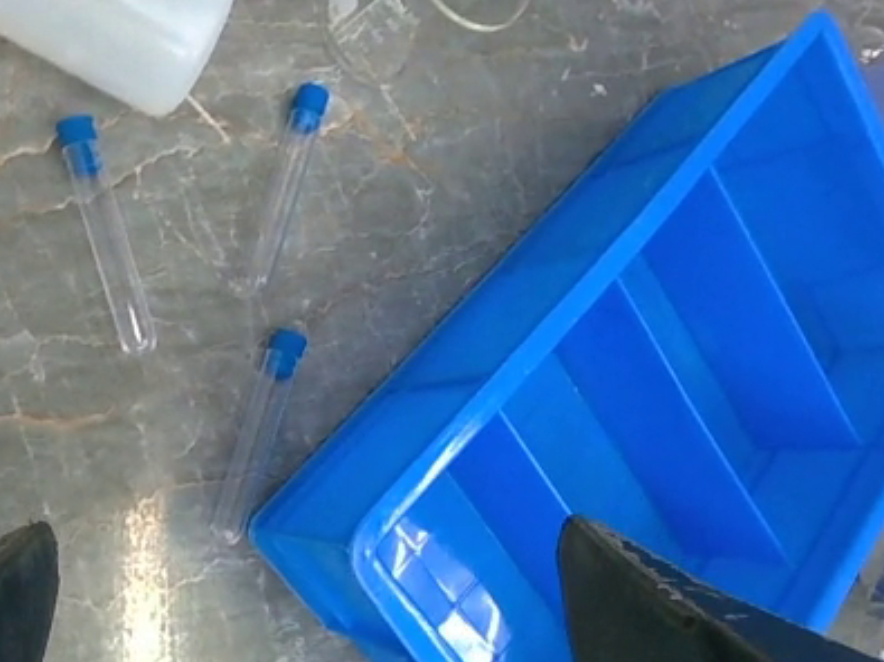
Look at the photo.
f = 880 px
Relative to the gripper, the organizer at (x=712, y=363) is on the right.
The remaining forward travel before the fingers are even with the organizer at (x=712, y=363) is 23.6 cm.
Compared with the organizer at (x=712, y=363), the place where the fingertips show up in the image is lower.
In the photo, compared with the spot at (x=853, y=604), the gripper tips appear higher.
